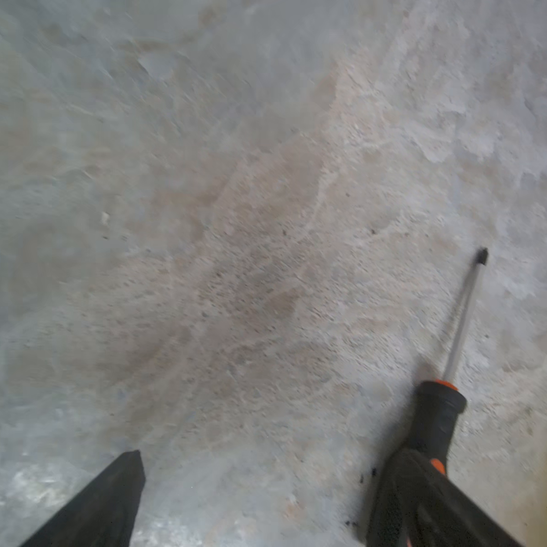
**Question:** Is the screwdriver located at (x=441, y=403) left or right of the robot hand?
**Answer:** Right.

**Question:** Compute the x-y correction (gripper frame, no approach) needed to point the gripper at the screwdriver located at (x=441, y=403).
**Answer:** 9.2 cm to the right, 4.1 cm down.

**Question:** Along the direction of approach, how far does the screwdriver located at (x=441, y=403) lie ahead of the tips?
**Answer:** 5.8 cm.

